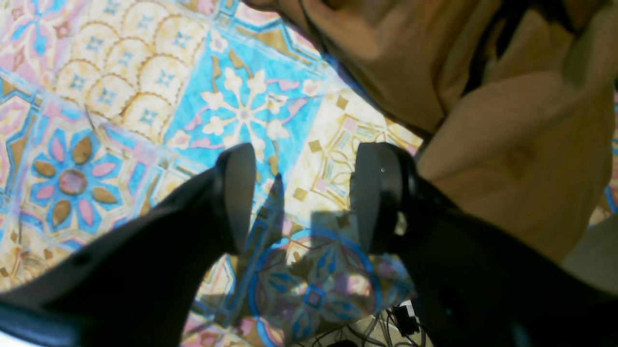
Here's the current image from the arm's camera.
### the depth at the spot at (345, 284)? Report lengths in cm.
17.2 cm

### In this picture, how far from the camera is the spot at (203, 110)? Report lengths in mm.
178 mm

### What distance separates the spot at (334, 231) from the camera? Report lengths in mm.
175 mm

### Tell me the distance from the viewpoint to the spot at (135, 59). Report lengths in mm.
179 mm

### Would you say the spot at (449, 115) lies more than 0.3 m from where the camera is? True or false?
false

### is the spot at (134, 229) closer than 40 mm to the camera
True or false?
false

